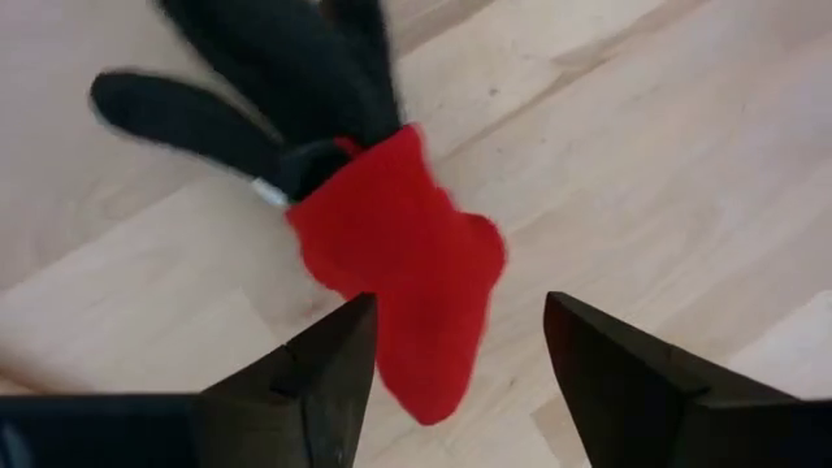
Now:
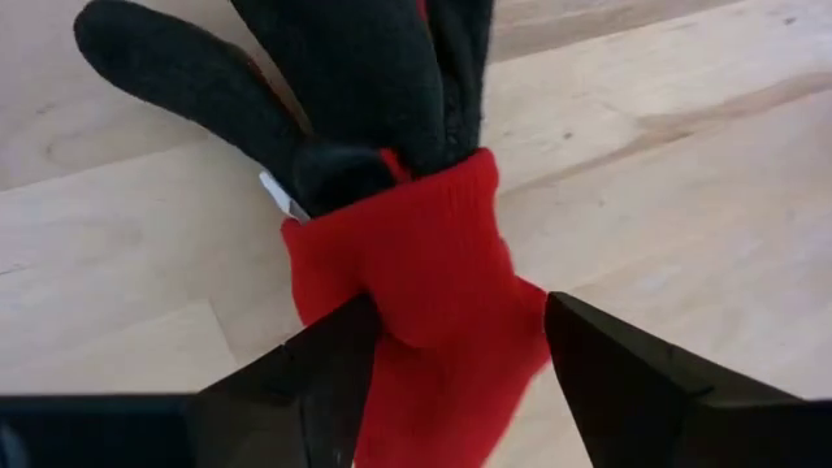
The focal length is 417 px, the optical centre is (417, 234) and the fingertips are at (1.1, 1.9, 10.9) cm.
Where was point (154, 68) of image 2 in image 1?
[156, 115]
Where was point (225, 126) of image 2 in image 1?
[218, 151]
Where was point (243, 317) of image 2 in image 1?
[269, 297]
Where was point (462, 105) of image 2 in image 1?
[382, 97]
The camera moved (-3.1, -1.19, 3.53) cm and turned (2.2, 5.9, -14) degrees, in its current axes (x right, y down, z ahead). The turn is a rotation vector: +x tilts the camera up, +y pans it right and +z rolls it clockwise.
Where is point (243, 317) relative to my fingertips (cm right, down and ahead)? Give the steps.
In image 1: (269, 297)
Lens distortion: small
With the camera's turn undone = (269, 297) rotated by (-2.2, -5.9, 14) degrees = (204, 271)
Disparity in y = 271 - 317 = -46 px
Pixels from centre = 271 - 234 = 37 px
Depth = (focal length * move down - pixels from centre * move ahead) / disparity = (417 * (-1.19) - 37 * 3.53) / (-46) = (-496.23 - 130.61) / (-46) = -626.84 / (-46) = 13.6 cm
Right of the camera = (x - centre x) * depth / focal length = (243 - 417) * 13.6 / 417 = -5.7 cm
Down from the camera = (y - centre y) * depth / focal length = (317 - 234) * 13.6 / 417 = 2.7 cm
From the fingertips = (right, down, depth) - fingertips = (-5.7, 2.7, 13.6) - (1.1, 1.9, 10.9) = (-6.8, 0.8, 2.7) cm
Between the fingers? no
